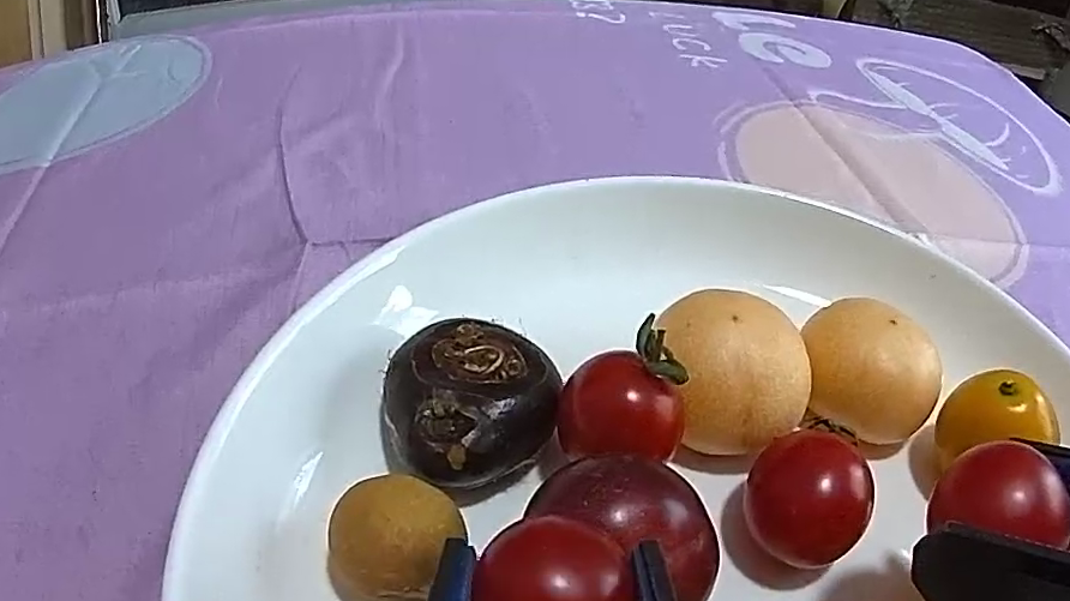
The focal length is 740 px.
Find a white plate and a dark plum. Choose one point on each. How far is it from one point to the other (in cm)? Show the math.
White plate: pixel (599, 241), depth ≈ 22.1 cm
Dark plum: pixel (648, 504), depth ≈ 13.4 cm
Offset across the image ≈ 6.4 cm
Depth offset = 22.1 - 13.4 = 8.7 cm
Total distance = √(offset across the image² + depth offset²) = √(6.4² + 8.7²) = 10.8 cm
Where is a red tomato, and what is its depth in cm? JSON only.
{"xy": [551, 595], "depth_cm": 10.9}
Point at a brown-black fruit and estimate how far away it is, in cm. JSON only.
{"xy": [466, 397], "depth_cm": 16.8}
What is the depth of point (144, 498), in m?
0.17
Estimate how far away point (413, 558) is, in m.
0.14
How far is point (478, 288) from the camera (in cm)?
20.3
